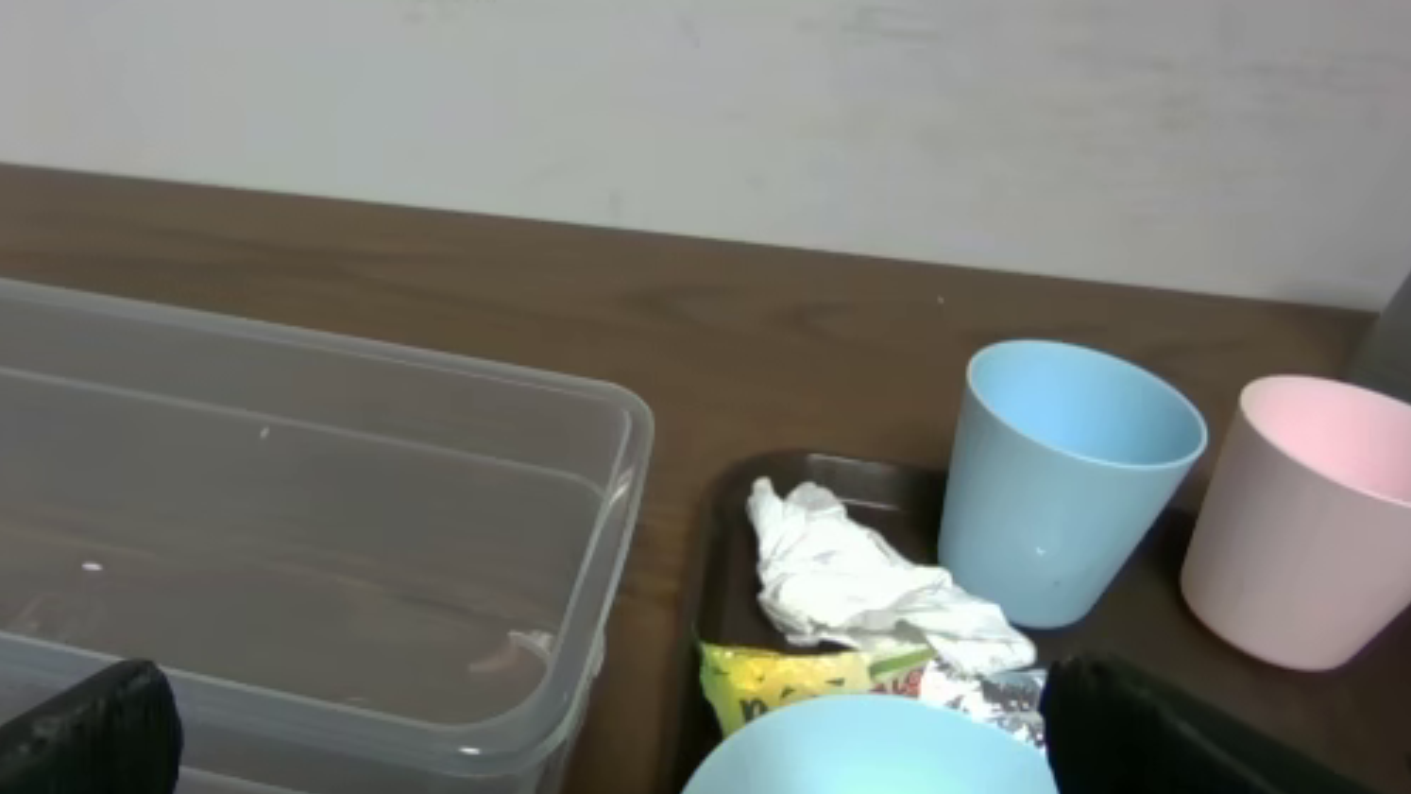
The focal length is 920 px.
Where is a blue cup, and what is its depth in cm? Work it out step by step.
Pixel: (1066, 523)
Opposite edges: (962, 413), (1141, 537)
Size in pixels = √((1141 − 962)² + (537 − 413)²) = 218 px
Actual size ≈ 6.9 cm
Depth = focal length × actual size ÷ size in pixels = 920 × 6.9 ÷ 218 = 29.1 cm
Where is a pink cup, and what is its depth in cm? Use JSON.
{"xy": [1355, 514], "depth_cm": 27.4}
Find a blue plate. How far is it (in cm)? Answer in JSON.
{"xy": [851, 761], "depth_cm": 23.8}
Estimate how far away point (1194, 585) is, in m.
0.33
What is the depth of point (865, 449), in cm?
42.4
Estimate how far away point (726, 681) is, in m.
0.28
